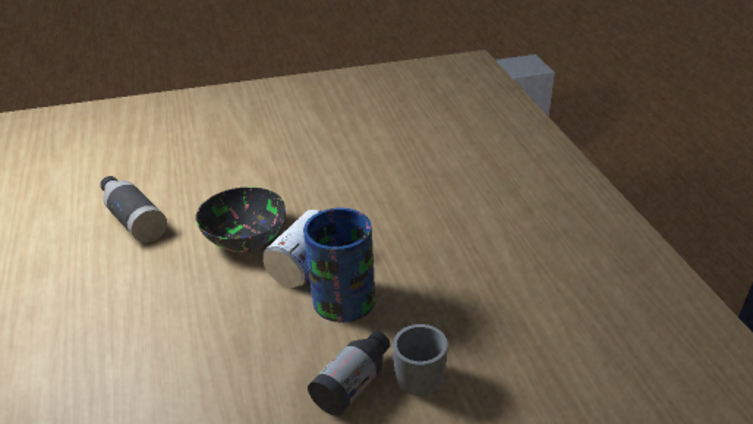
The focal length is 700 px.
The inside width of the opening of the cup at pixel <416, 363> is 6 centimeters.
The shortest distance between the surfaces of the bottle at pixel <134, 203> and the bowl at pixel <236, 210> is 6 centimeters.
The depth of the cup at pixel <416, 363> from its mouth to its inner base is 6 centimeters.
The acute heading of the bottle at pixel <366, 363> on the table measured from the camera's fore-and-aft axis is 38 degrees.
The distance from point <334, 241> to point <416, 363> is 25 centimeters.
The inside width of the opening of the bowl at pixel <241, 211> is 13 centimeters.
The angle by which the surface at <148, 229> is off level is 90 degrees.
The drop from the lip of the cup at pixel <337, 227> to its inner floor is 13 centimeters.
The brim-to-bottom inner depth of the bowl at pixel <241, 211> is 5 centimeters.
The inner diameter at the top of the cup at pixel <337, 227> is 8 centimeters.
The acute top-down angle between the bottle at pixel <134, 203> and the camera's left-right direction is 52 degrees.
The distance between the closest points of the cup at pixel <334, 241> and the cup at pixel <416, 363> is 11 centimeters.
